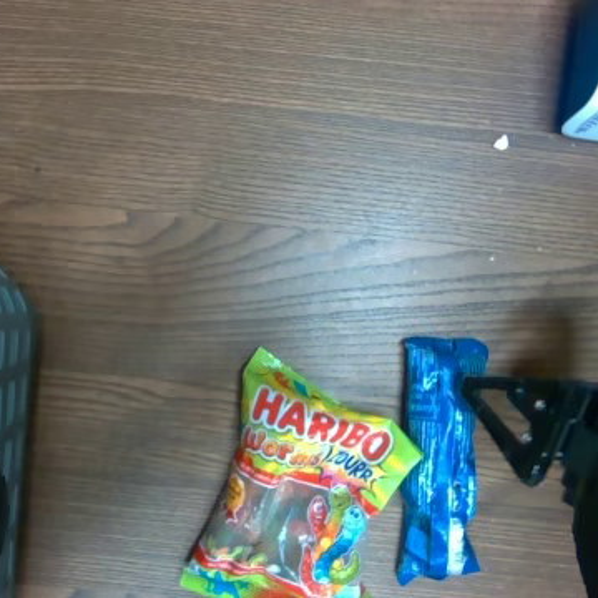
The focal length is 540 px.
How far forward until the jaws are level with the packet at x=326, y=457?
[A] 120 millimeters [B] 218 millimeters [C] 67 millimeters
B
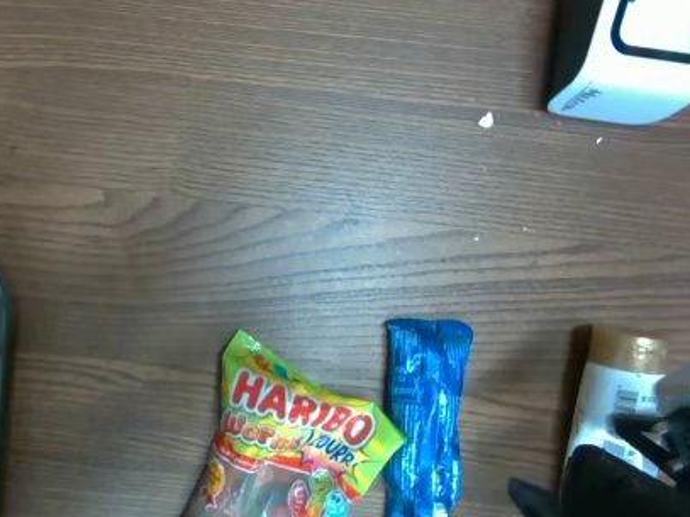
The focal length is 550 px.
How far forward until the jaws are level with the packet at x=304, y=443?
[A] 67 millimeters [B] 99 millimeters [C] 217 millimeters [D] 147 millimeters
C
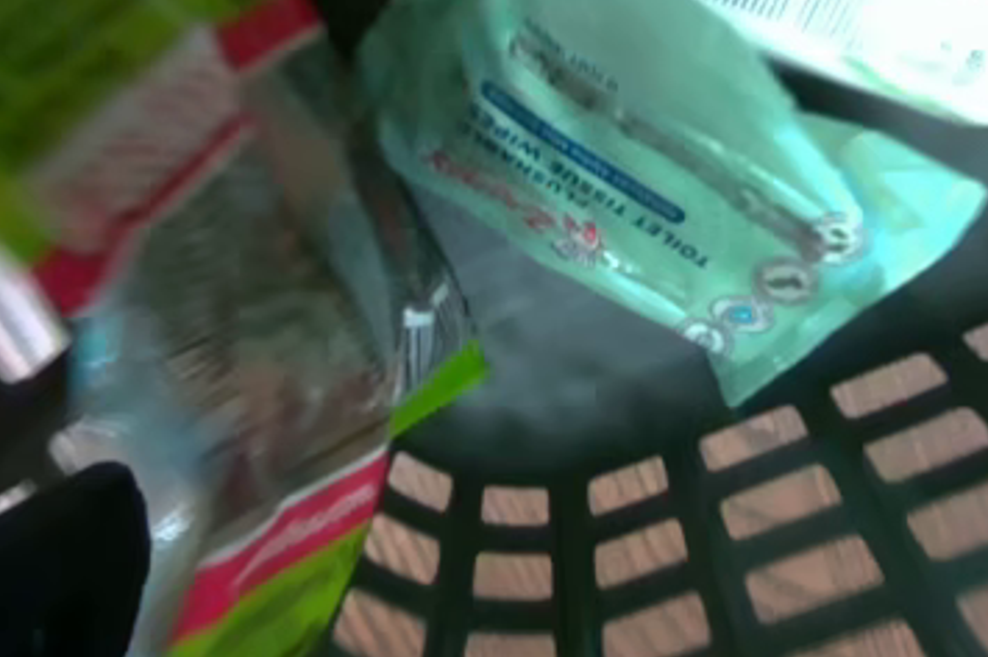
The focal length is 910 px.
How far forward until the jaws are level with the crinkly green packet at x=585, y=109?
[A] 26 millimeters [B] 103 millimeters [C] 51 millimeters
B
